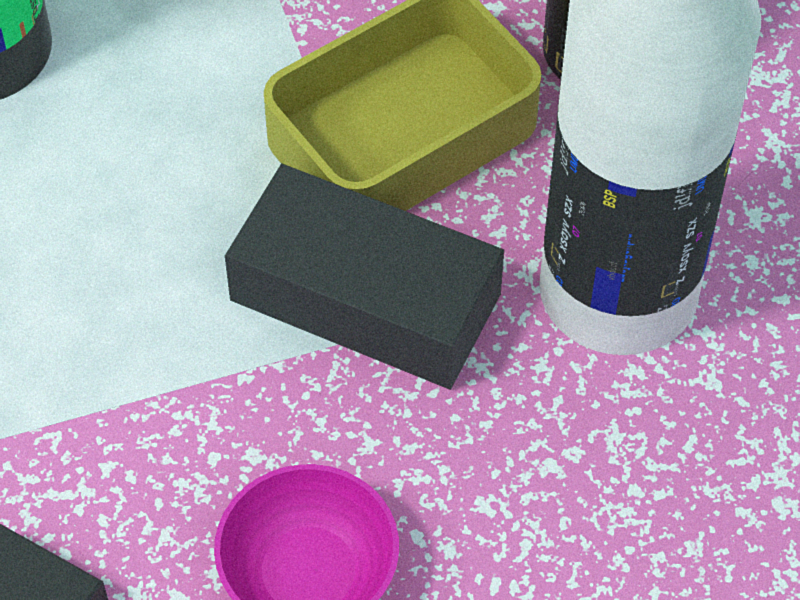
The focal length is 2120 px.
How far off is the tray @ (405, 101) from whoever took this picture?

about 123.5 cm

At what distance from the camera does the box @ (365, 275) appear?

about 111.9 cm

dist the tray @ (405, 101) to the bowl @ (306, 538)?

about 28.5 cm

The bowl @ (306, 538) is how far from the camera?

about 108.5 cm

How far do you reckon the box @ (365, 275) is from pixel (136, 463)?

about 15.5 cm

